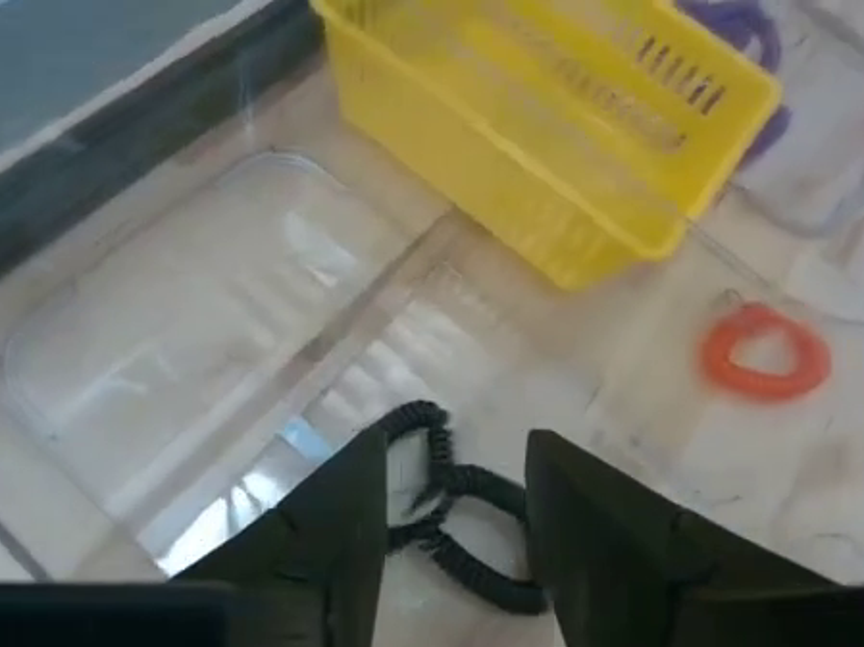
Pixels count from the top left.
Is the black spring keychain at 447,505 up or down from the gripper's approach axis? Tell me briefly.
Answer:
Move down.
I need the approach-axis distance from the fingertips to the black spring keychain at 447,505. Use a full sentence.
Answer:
The approach-axis offset between the TCP and the black spring keychain at 447,505 is 8 cm.
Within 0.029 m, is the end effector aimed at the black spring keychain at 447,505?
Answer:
No
